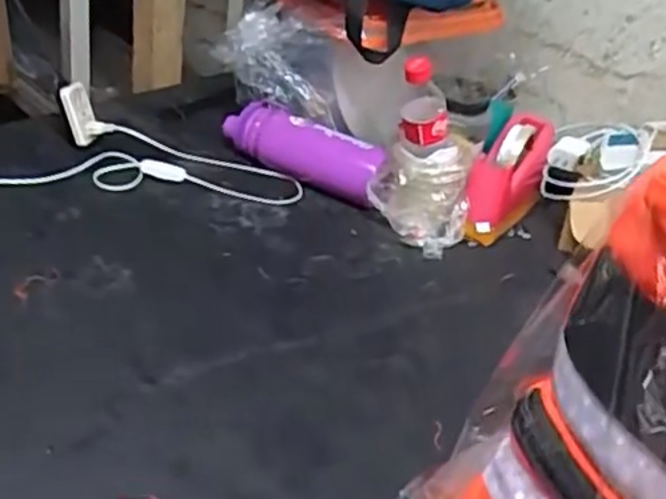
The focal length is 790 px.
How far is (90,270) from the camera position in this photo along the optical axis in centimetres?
85.0

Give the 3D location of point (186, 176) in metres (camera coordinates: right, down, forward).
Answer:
(-0.192, -0.095, 1.033)

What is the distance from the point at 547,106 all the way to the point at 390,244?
446 millimetres

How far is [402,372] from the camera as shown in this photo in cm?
77.6

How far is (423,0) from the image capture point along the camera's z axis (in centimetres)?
97.8

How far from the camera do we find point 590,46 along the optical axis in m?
1.291

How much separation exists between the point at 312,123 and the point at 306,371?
0.417m

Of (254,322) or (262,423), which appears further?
(254,322)

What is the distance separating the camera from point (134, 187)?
1006mm

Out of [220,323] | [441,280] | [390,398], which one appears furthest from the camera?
[441,280]

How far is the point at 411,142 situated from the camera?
983 mm

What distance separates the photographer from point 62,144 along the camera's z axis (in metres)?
1.031

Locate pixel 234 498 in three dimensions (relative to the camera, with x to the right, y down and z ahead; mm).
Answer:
(-80, 202, 640)

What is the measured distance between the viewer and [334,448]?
684mm

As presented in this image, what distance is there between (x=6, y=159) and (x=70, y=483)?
50.9 centimetres

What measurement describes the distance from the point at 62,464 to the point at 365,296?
39.2 centimetres

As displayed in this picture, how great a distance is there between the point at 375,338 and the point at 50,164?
47.2 cm

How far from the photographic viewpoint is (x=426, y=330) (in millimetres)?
883

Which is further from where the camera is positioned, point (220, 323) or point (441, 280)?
point (441, 280)

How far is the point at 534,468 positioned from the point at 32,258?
27.20 inches

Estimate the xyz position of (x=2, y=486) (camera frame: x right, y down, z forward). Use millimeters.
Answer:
(-271, 194, 641)

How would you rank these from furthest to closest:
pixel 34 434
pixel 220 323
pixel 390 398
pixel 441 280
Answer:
pixel 441 280
pixel 220 323
pixel 390 398
pixel 34 434
